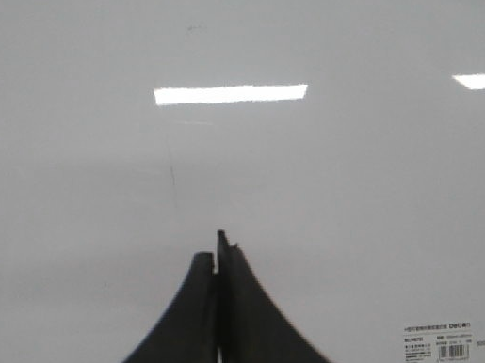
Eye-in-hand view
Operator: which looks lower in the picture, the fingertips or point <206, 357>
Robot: Point <206, 357>.
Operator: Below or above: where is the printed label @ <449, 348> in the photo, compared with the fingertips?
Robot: Below.
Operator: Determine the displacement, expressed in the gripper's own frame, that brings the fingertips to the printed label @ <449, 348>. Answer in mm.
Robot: right 161, down 167, forward 162
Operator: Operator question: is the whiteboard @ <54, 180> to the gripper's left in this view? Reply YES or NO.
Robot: YES.
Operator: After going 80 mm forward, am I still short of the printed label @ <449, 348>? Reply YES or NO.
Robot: YES.
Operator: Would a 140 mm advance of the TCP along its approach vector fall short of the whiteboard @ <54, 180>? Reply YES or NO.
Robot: YES.
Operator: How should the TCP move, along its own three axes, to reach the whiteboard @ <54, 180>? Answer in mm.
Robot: left 109, down 50, forward 185
